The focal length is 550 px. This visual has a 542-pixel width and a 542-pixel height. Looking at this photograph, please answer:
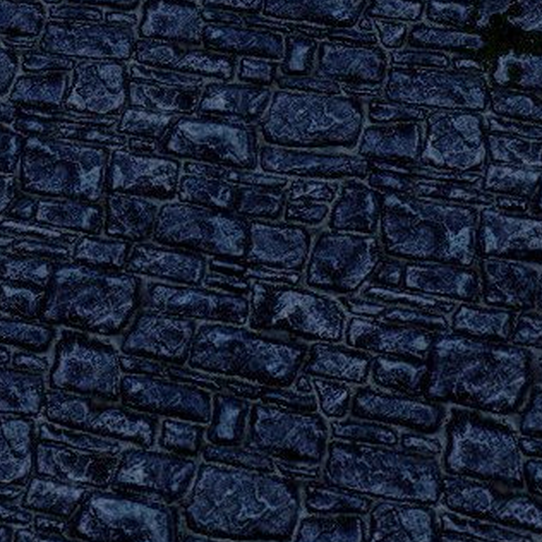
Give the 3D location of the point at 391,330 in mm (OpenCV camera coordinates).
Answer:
(1058, 477, 5142)

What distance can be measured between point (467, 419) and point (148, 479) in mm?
2799

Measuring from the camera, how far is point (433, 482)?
16.8 ft

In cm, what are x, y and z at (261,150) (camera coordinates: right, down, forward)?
(-10, -119, 517)

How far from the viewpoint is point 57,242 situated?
201 inches

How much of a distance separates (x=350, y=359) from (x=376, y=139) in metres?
2.04

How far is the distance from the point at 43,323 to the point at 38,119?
1.98 metres

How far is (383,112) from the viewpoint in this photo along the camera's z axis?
17.1 feet

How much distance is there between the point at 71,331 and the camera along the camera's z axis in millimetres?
5093

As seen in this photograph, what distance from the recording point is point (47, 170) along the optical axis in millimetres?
5131

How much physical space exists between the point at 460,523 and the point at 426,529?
0.94 feet

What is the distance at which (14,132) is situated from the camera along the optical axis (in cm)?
514

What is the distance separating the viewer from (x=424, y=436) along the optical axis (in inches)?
202

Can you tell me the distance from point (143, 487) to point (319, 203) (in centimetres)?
294

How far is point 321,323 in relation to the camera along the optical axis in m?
5.13

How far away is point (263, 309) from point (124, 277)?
1.32m

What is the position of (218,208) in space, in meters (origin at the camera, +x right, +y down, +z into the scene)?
(-0.51, -0.62, 5.15)

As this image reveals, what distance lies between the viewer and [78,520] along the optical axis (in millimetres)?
5051
